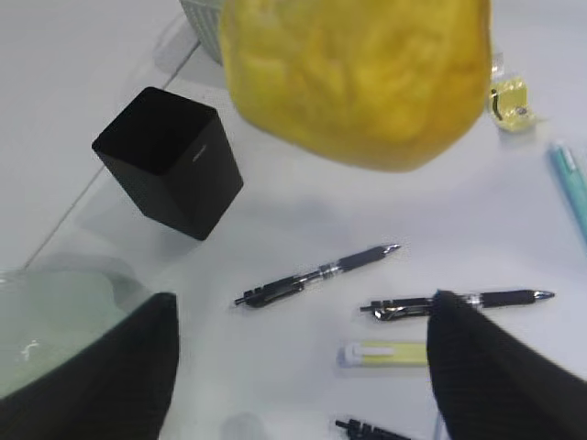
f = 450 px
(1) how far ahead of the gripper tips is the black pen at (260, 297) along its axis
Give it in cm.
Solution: About 21.6 cm, forward only.
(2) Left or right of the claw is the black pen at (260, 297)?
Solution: Easy: left.
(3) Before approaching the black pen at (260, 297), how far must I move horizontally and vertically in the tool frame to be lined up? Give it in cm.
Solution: It's 3.2 cm left and 13.0 cm down in the gripper's frame.
